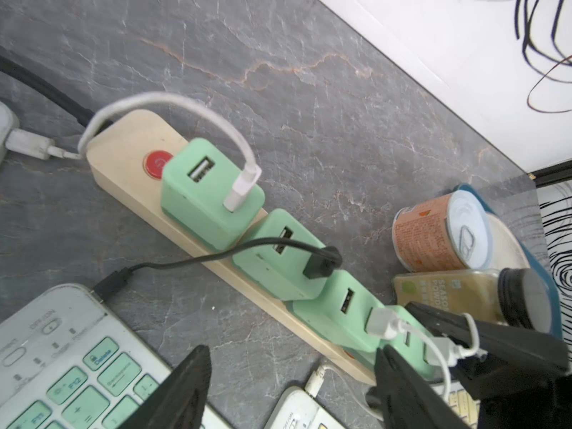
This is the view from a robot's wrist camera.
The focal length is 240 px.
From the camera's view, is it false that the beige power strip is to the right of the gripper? yes
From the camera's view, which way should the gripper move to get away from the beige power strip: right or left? right
